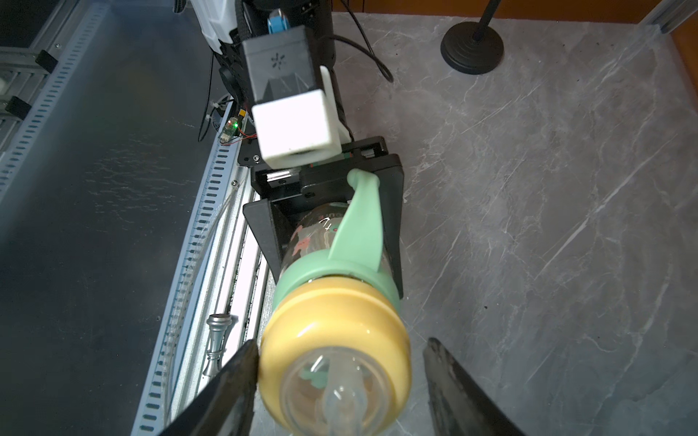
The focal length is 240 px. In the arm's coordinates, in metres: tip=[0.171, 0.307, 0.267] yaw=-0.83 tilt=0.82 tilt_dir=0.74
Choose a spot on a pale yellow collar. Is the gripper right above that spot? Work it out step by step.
Pale yellow collar: pixel (331, 331)
Spot straight below the gripper: (343, 352)
Gap right in the picture ≈ -0.004 m
Gap up in the picture ≈ 0.008 m
Picture right, in the arm's axes = (cos(yaw), sin(yaw)) = (cos(-0.83), sin(-0.83)) = (0.675, -0.738)
Picture up, in the arm's axes = (-sin(yaw), cos(yaw)) = (0.738, 0.675)
Move = gap right × picture right + gap up × picture up = -0.004 × (0.675, -0.738) + 0.008 × (0.738, 0.675) = (0.003, 0.008) m
Target = tip + move = (0.171, 0.307) + (0.003, 0.008) = (0.174, 0.315) m
Length of the move = √(0.003² + 0.008²) = 0.009 m
Lined up (within 0.02 m)? 0.009 < 0.02, so yes
